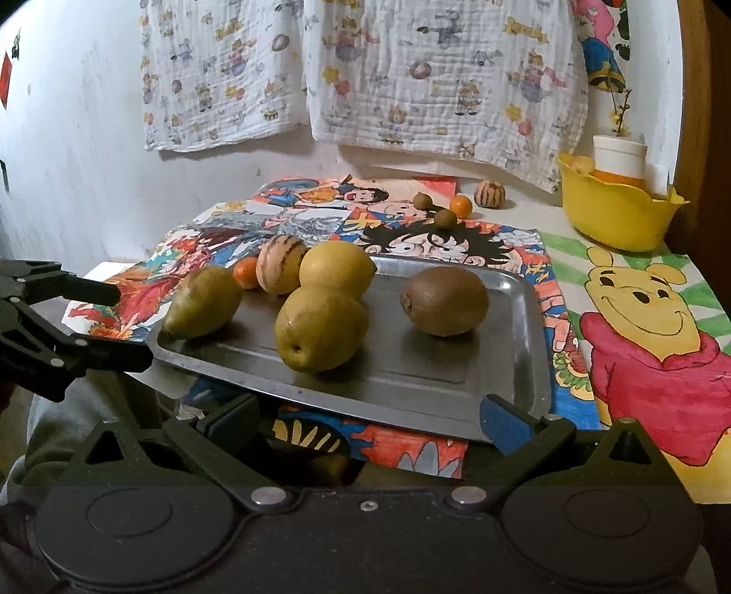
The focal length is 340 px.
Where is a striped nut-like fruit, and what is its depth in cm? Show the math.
Location: (280, 256)
Endpoints: (273, 294), (286, 235)
Size in the image = √((286 − 273)² + (294 − 235)²) = 60 px
Physical size ≈ 5.3 cm
Depth = focal length × physical size ÷ size in the image = 340 × 5.3 ÷ 60 = 30.0 cm
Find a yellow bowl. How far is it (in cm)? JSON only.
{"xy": [628, 219], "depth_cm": 32.6}
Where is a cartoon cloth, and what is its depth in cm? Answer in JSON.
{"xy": [643, 388], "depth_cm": 19.2}
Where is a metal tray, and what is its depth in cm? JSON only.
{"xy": [407, 378], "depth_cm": 22.2}
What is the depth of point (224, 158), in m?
0.671
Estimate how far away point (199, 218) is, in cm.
48.2
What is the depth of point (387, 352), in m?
0.245
